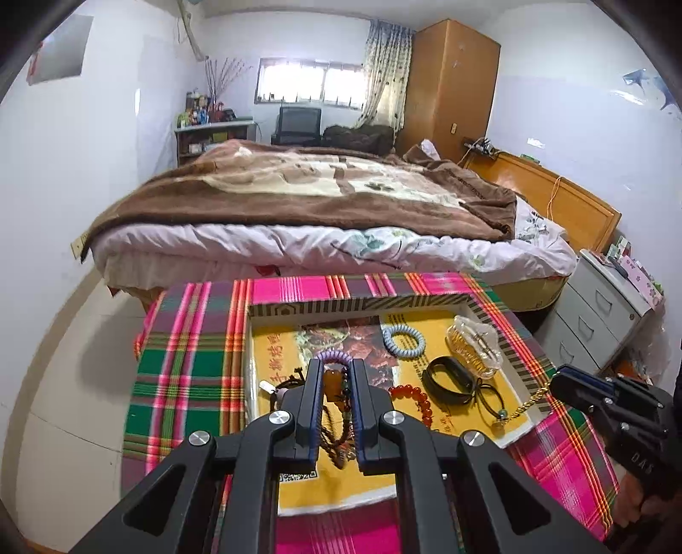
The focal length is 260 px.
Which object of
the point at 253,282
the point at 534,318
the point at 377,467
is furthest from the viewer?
the point at 534,318

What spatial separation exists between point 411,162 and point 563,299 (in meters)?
1.520

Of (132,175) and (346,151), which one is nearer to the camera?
(132,175)

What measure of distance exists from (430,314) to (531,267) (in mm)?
752

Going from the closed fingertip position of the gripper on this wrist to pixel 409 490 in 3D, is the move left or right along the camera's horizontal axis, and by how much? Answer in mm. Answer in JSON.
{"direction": "right", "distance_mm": 18}

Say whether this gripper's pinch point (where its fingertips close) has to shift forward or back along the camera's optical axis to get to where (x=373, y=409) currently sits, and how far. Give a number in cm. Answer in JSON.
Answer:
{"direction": "back", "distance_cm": 4.7}

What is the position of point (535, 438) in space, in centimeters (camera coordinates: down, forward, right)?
(17.4, 21.9, 24.4)

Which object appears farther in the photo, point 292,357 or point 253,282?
point 253,282

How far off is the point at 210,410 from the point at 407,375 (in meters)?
0.216

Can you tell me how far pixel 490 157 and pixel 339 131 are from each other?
1.378 meters

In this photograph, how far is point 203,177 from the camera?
727 mm

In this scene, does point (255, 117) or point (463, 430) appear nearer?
point (463, 430)

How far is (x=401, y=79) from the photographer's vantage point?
1920 millimetres

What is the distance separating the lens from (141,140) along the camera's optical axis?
1232 millimetres

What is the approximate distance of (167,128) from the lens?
154.5 centimetres

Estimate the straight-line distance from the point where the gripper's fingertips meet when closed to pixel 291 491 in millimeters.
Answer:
139

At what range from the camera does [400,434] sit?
2.81 inches

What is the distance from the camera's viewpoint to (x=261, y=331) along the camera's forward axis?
1.014 feet

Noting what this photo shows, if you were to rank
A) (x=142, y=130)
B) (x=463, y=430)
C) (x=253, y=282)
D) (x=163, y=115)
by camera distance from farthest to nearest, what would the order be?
1. (x=163, y=115)
2. (x=142, y=130)
3. (x=253, y=282)
4. (x=463, y=430)

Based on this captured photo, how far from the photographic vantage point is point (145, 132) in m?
1.250

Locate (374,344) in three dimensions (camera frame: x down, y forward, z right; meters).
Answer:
(0.056, 0.315, 0.044)

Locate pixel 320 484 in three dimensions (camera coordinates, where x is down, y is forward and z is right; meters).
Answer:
(0.158, 0.182, -0.015)

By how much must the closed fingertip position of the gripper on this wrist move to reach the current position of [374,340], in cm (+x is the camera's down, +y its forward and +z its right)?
(1.8, 19.0, 4.5)

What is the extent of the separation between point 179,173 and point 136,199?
0.260 m

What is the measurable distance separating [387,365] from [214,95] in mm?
2937

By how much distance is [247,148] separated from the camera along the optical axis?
146.0 cm

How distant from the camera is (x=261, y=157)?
1.092 meters
